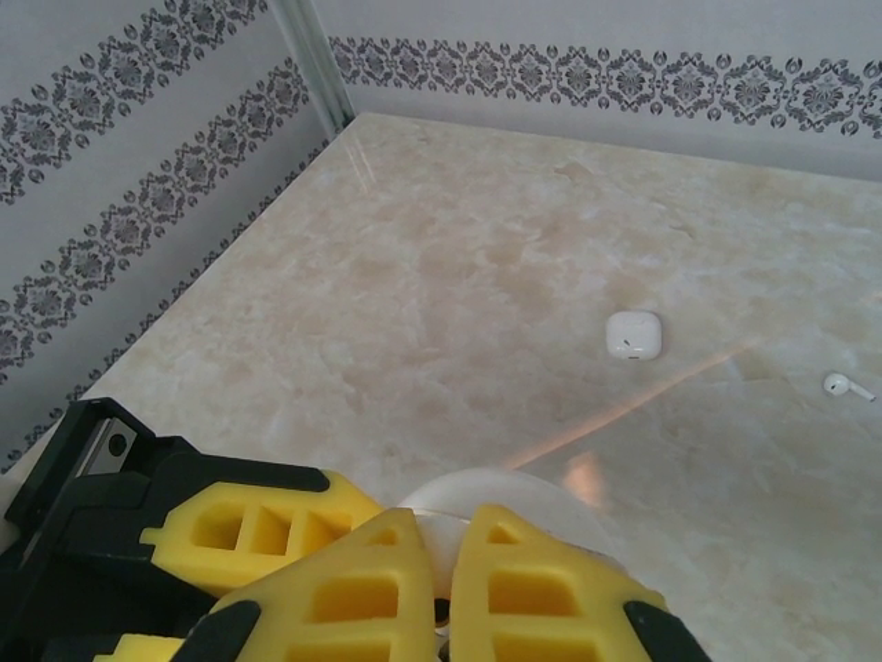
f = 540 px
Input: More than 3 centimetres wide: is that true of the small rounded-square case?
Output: Yes
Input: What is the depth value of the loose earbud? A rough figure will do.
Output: 40 centimetres
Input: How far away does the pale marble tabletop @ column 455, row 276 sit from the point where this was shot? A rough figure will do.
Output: 57 centimetres
